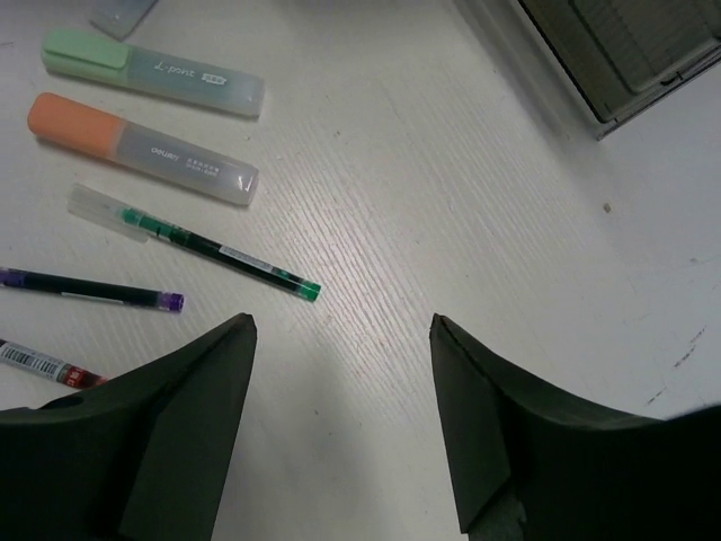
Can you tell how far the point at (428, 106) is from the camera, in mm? I'd estimate 284 mm.
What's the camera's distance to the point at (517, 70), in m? The point at (517, 70) sits about 0.300 m away.
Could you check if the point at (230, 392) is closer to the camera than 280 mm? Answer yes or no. yes
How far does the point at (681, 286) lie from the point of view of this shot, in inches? 11.7 in, roughly.
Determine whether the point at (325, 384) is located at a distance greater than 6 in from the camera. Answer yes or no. yes
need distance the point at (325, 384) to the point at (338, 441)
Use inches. Close to 1.2 in.
